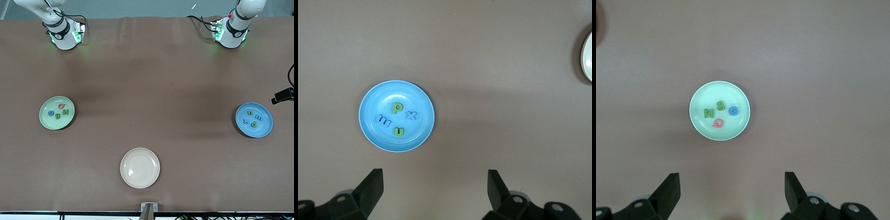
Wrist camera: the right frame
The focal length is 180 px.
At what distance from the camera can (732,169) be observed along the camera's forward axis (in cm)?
63.9

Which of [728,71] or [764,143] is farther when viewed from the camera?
[764,143]

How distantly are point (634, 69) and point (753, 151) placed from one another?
48.6cm

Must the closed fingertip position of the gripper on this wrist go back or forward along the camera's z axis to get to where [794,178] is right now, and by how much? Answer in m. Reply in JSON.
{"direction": "back", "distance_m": 0.030}

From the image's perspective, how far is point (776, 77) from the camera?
1.921 ft

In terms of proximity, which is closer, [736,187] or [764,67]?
[764,67]

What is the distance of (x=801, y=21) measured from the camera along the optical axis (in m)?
0.56

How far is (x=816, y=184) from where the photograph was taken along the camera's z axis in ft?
2.12

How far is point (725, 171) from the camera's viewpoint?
64.0cm

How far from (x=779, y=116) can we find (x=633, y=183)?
1.923 feet

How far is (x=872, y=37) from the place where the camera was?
22.17 inches

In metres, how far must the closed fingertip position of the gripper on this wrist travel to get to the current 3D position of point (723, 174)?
0.51

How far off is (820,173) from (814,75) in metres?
0.35

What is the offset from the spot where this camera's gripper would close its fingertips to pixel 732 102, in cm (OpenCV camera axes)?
(-2.6, -8.8, 43.1)

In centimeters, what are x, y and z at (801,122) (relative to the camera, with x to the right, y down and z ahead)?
(19.6, 3.9, 61.0)

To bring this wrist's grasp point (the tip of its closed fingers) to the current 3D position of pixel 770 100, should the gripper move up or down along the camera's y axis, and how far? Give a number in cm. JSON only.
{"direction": "up", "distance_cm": 9.5}

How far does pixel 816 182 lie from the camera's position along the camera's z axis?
647 millimetres

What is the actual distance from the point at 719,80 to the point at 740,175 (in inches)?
13.64

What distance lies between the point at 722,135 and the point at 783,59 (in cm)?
32.2

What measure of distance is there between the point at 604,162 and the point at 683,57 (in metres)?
0.48

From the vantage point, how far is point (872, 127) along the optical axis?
61.2cm

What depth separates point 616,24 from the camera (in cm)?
55.9

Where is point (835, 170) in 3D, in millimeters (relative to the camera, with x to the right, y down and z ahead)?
(330, 218, 639)

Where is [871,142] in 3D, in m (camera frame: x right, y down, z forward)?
(0.449, 0.112, 0.621)

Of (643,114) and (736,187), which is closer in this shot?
(643,114)
